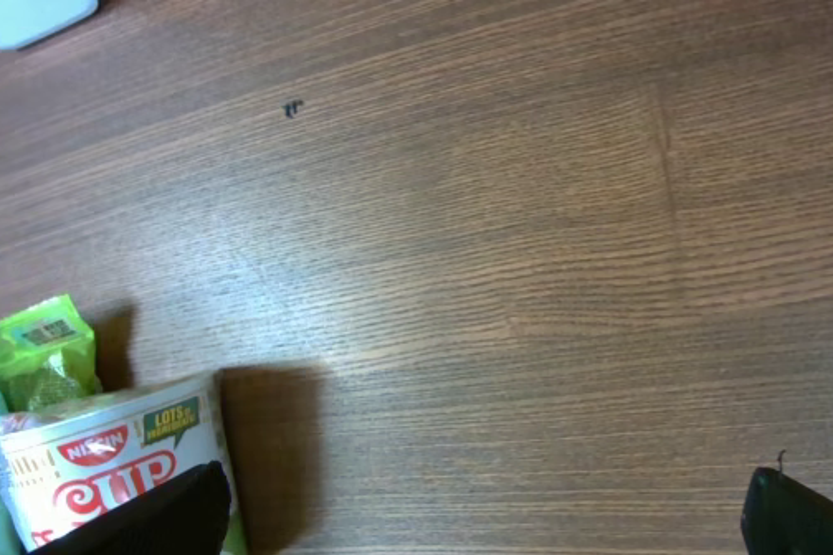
**Question:** What's the lateral misalignment of the green snack bag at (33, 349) relative to the jaws?
A. left by 242 mm B. right by 242 mm
**Answer:** A.

**Question:** What's the z-distance of the green snack bag from the camera?
A. 155 mm B. 283 mm
**Answer:** B.

